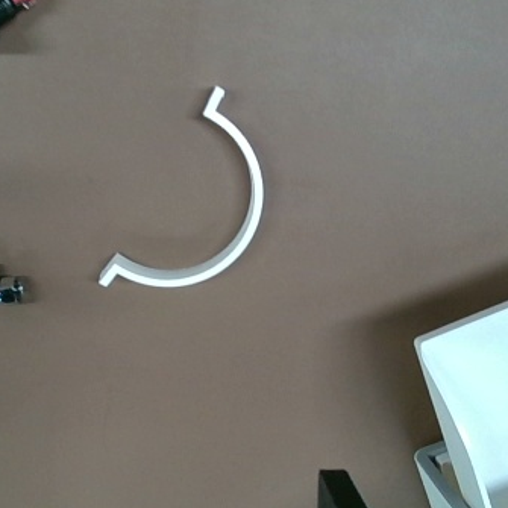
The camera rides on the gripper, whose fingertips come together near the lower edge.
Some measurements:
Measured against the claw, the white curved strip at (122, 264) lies left.
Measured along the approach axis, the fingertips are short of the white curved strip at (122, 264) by 13.9 inches.
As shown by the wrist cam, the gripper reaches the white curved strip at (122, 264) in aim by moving up.
